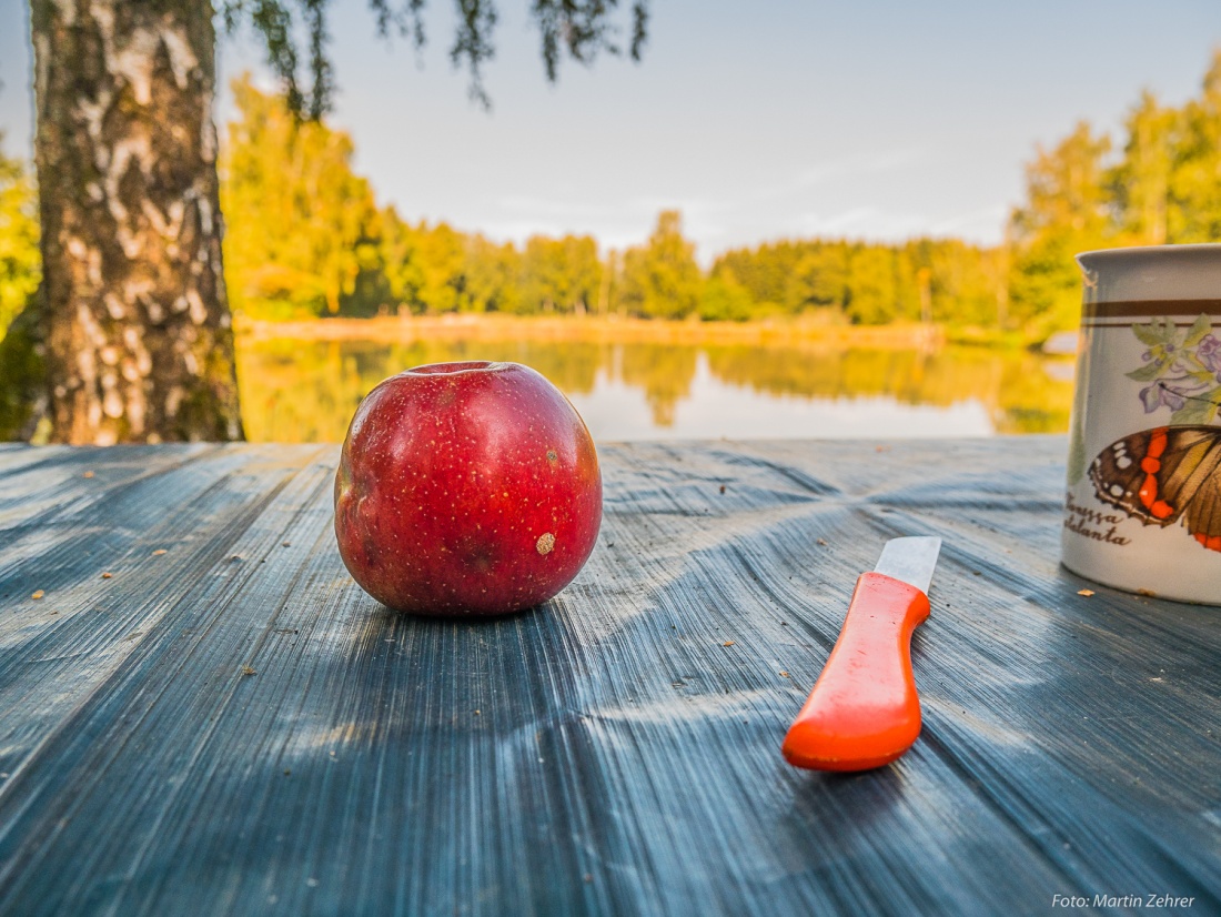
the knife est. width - 2.5 centimeters
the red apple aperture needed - 7.6 centimeters
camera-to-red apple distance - 29.2 centimeters
